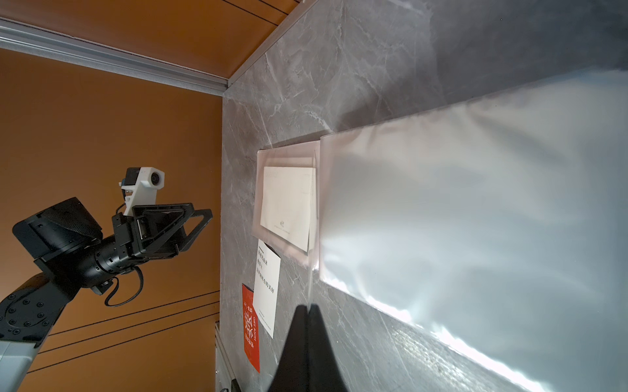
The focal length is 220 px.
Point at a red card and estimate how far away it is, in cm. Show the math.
Pixel: (252, 327)
Endpoints: (249, 289), (252, 364)
Span in pixels = sqrt((252 - 249)^2 + (364 - 289)^2) = 75 px
Actual span: about 15.2 cm
Distance = focal length * actual span / span in pixels = 220 * 15.2 / 75 = 44.6 cm
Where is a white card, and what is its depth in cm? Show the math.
Pixel: (267, 266)
Endpoints: (262, 325), (269, 248)
Span in pixels = sqrt((269 - 262)^2 + (325 - 248)^2) = 77 px
Actual span: about 14.5 cm
Distance = focal length * actual span / span in pixels = 220 * 14.5 / 77 = 41.4 cm
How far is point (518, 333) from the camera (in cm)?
11.5
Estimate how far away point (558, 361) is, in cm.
10.5
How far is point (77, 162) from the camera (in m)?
0.519
